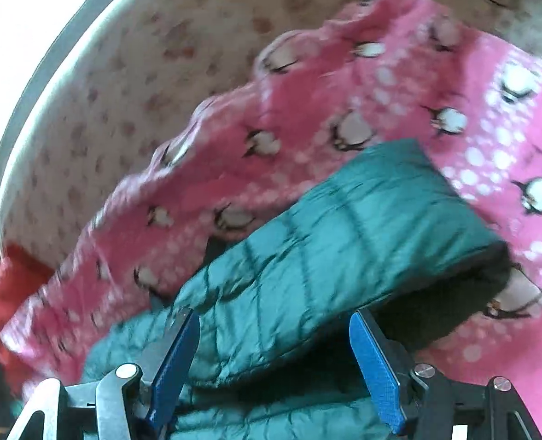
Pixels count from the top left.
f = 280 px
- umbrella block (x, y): Not found
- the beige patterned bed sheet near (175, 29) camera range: 34.6 cm
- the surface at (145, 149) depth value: 40.2 cm
